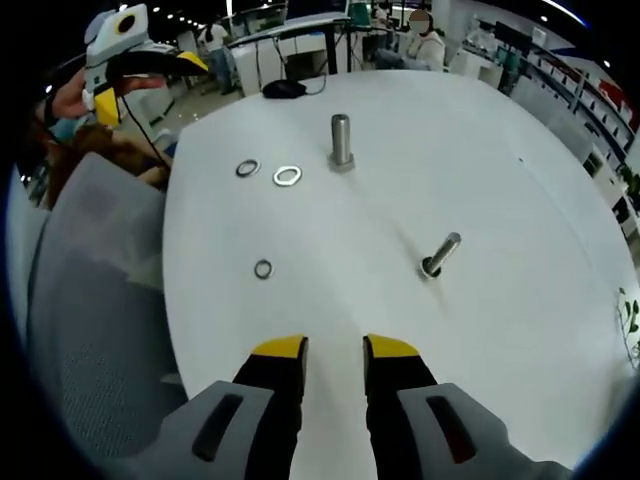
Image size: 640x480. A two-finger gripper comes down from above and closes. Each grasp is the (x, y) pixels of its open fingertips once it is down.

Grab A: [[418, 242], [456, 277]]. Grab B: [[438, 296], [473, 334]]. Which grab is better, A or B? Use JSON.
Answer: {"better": "A", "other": "misses"}

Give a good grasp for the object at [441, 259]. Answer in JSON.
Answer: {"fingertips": [[421, 241], [453, 278]]}

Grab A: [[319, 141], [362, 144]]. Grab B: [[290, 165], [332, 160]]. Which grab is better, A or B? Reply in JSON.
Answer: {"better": "A", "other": "misses"}

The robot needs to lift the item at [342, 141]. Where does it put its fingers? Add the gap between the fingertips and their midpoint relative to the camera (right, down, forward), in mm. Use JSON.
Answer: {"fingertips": [[325, 142], [356, 141]], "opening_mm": 33, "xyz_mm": [14, -111, 212]}

